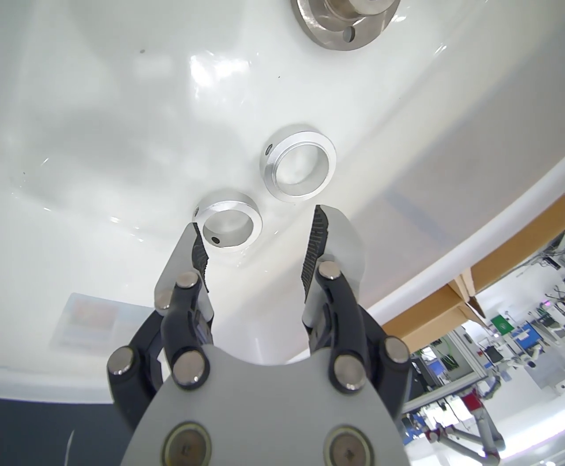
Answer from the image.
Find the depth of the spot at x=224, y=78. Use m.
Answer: Approximately 0.103 metres.
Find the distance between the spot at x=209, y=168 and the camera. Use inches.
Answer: Approximately 5.2 inches.
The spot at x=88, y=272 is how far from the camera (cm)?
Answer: Approximately 16.3 centimetres.
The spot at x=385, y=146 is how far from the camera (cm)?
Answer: Approximately 15.5 centimetres.
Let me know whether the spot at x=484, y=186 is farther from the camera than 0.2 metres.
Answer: No.
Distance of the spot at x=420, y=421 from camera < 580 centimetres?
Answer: Yes.
